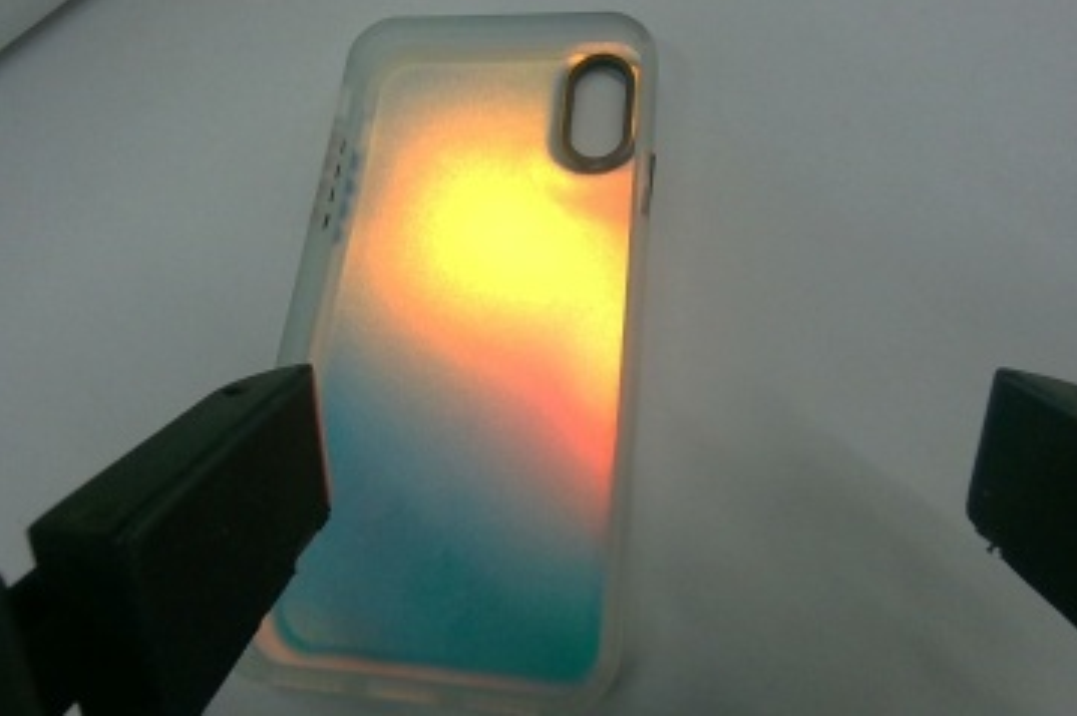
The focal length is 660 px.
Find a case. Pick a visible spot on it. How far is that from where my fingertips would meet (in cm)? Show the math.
Where the fingertips would meet: pixel (637, 392), depth ≈ 11.2 cm
Case: pixel (485, 368), depth ≈ 13.7 cm
Forward = object depth − fingertip depth = 13.7 − 11.2 = 2.5 cm
Right of the fingertips ≈ -3.0 cm
Down from the fingertips ≈ -0.4 cm
Distance = √(forward² + right² + down²) = √(2.5² + (-3.0)² + (-0.4)²) = 3.9 cm
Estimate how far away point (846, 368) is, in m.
0.130
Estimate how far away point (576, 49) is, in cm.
15.9
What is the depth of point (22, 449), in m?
0.140
